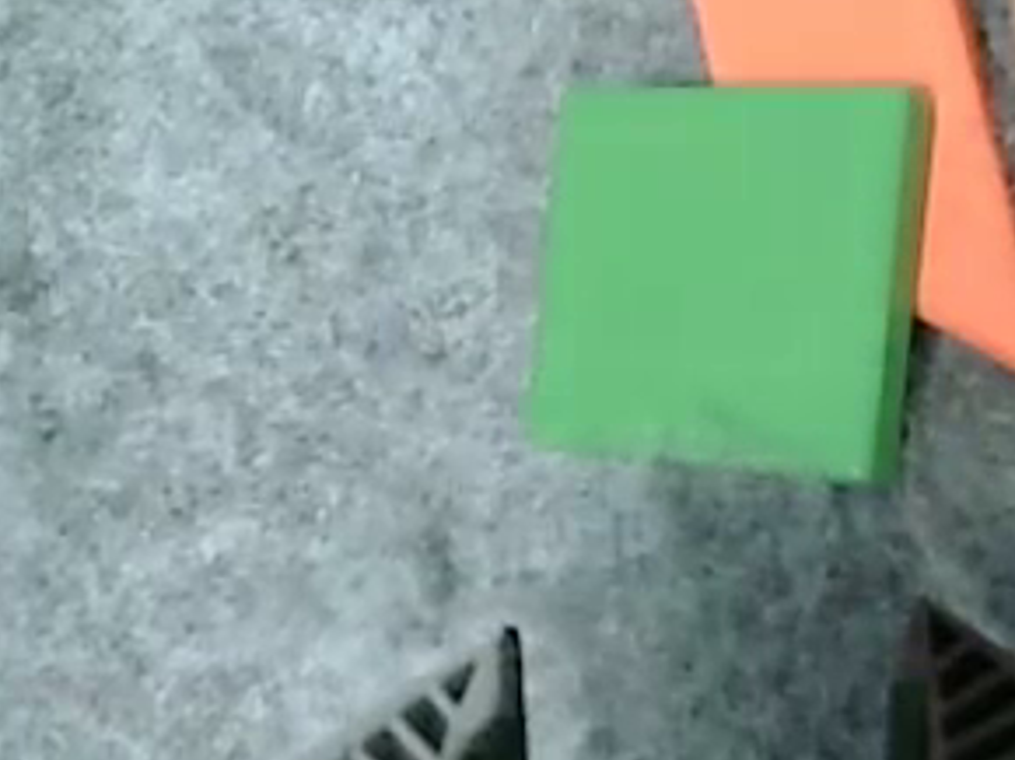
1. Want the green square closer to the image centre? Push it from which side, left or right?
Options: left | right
right
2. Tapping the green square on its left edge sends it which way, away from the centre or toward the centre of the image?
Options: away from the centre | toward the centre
away from the centre
